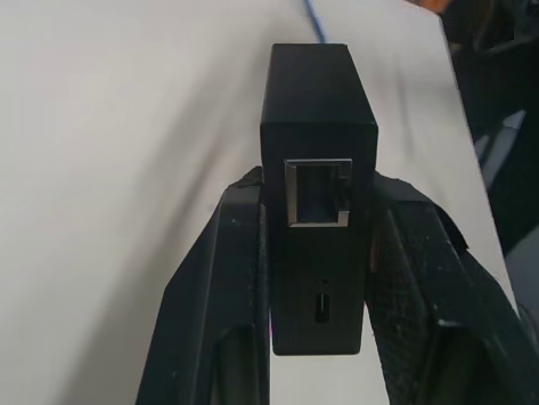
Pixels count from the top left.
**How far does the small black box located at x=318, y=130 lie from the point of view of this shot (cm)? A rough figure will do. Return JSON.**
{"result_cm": 8}

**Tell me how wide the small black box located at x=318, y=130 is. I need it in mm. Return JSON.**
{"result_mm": 18}

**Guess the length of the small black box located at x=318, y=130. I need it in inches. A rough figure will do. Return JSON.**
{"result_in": 3}

